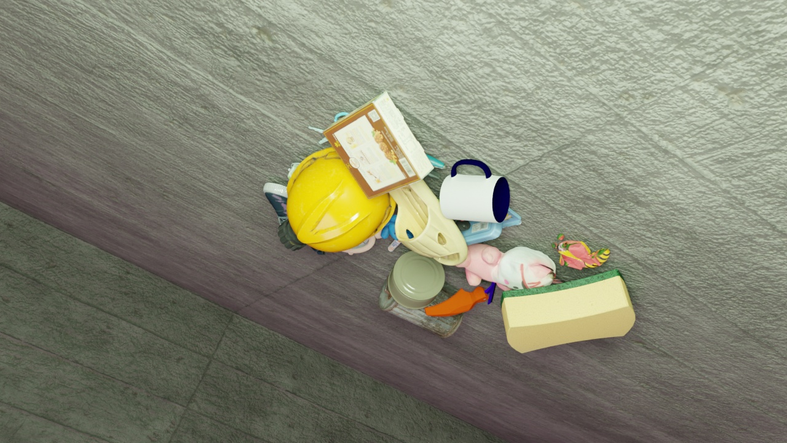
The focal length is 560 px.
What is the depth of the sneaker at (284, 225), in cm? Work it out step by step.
Opposite edges: (271, 182), (295, 250)
Actual span across the view ~ 17.1 cm
Span in pixels = sqrt((295 - 271)**2 + (250 - 182)**2) = 72 px
Depth = focal length * actual span / span in pixels = 560 * 17.1 / 72 = 133.0 cm
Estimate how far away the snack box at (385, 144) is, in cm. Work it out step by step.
Opposite edges: (354, 110), (402, 186)
Actual span across the view ~ 14.8 cm
Span in pixels = sqrt((402 - 354)**2 + (186 - 110)**2) = 90 px
Depth = focal length * actual span / span in pixels = 560 * 14.8 / 90 = 92.1 cm
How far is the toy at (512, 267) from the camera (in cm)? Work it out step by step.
Opposite edges: (456, 265), (556, 272)
Actual span across the view ~ 20.5 cm
Span in pixels = sqrt((556 - 456)**2 + (272 - 265)**2) = 100 px
Depth = focal length * actual span / span in pixels = 560 * 20.5 / 100 = 114.8 cm
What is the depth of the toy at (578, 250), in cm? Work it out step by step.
Opposite edges: (553, 244), (605, 261)
Actual span across the view ~ 10.3 cm
Span in pixels = sqrt((605 - 553)**2 + (261 - 244)**2) = 55 px
Depth = focal length * actual span / span in pixels = 560 * 10.3 / 55 = 104.9 cm
